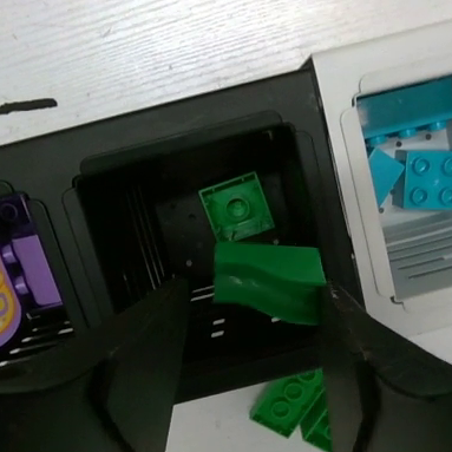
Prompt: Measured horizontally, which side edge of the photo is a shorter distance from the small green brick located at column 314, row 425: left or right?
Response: right

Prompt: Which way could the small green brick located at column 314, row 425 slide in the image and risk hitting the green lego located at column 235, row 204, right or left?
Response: left

